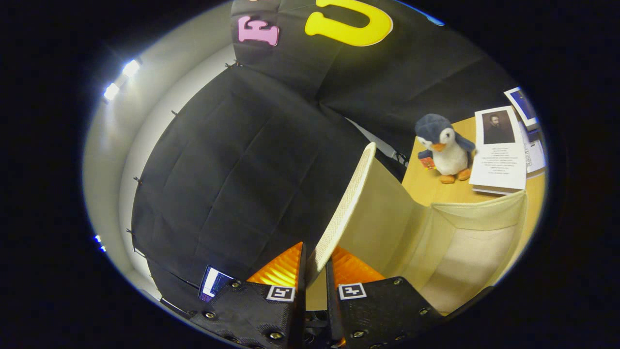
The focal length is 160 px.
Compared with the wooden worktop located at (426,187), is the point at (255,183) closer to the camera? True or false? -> false
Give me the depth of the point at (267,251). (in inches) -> 31.3
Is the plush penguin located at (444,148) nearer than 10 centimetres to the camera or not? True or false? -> false
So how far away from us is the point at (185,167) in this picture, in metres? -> 0.684
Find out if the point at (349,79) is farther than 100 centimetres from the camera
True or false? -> false
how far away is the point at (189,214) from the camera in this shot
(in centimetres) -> 67.2
